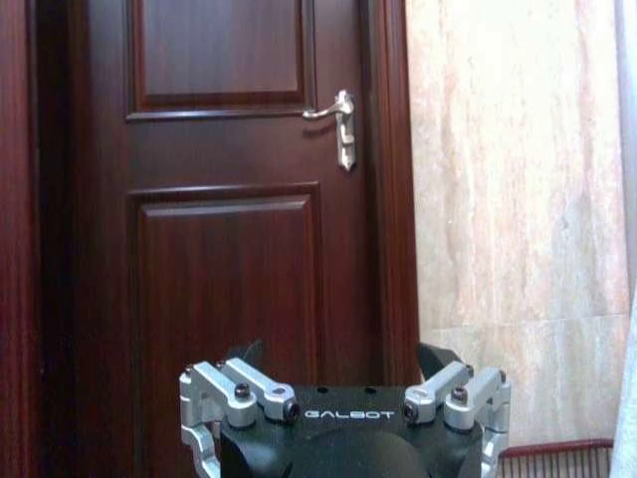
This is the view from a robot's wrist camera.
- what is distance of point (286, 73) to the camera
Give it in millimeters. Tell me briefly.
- The depth of point (286, 73) is 789 millimeters.
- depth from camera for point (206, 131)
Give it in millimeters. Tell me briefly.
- The depth at point (206, 131) is 771 millimeters.
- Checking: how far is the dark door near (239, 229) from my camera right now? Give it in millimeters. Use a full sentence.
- Judging by eye, the dark door near (239, 229) is 769 millimeters from the camera.
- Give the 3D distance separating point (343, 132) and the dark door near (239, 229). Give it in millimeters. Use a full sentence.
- distance from point (343, 132) to the dark door near (239, 229) is roughly 305 millimeters
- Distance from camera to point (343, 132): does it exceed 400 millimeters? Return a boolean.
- true
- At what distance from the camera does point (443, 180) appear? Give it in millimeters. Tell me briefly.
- Along the camera's viewing axis, point (443, 180) is 703 millimeters out.
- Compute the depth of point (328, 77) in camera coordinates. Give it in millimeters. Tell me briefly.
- Judging by eye, point (328, 77) is 795 millimeters from the camera.
